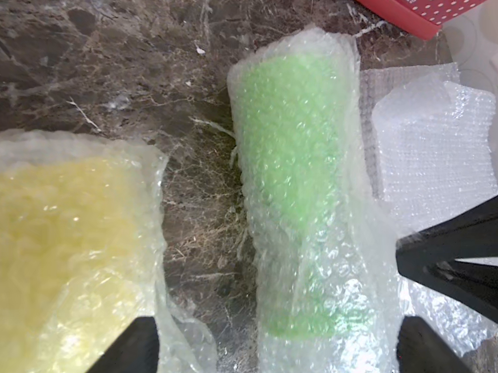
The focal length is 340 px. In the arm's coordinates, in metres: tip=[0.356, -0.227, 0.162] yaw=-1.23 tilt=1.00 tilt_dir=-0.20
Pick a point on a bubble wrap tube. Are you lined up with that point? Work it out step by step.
Bubble wrap tube: pixel (323, 235)
Where the gripper would land if lowered straight down: (122, 301)
Error right in the picture: about 0.080 m
Error up in the picture: about 0.033 m
Picture right, in the arm's axes = (cos(yaw), sin(yaw)) = (cos(-1.23), sin(-1.23)) = (0.334, -0.942)
Picture up, in the arm's axes = (-sin(yaw), cos(yaw)) = (0.942, 0.334)
Move = error right * picture right + error up * picture up = 0.080 * (0.334, -0.942) + 0.033 * (0.942, 0.334) = (0.058, -0.064) m
New position = tip + move = (0.356, -0.227) + (0.058, -0.064) = (0.414, -0.291) m
Distance to move = sqrt(0.058^2 + (-0.064)^2) = 0.086 m
Lined up (within 0.02 m)? 0.086 >= 0.02, so no
